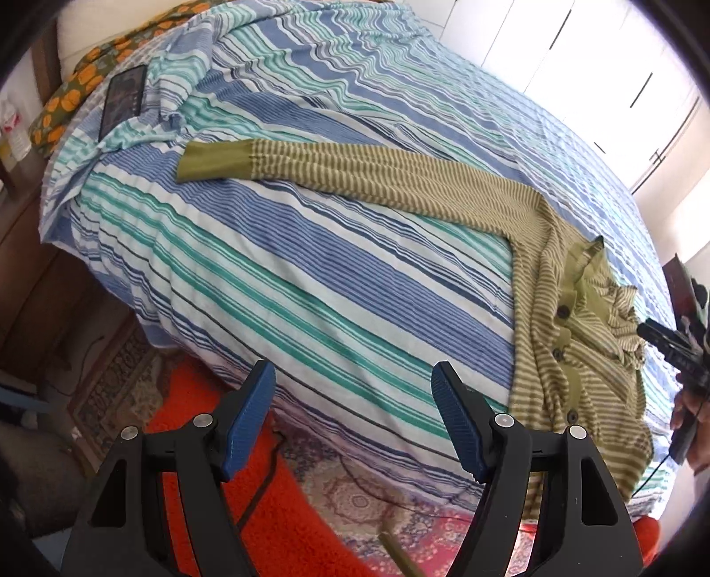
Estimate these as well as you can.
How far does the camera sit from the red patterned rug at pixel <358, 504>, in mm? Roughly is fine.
roughly 499 millimeters
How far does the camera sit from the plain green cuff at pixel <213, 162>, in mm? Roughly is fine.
roughly 242 millimeters
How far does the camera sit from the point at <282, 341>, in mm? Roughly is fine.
roughly 186 millimeters
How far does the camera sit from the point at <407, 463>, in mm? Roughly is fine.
roughly 180 millimeters
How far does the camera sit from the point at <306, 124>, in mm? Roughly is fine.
roughly 326 millimeters
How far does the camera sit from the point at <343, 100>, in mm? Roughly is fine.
roughly 374 millimeters
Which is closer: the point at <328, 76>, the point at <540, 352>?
the point at <540, 352>
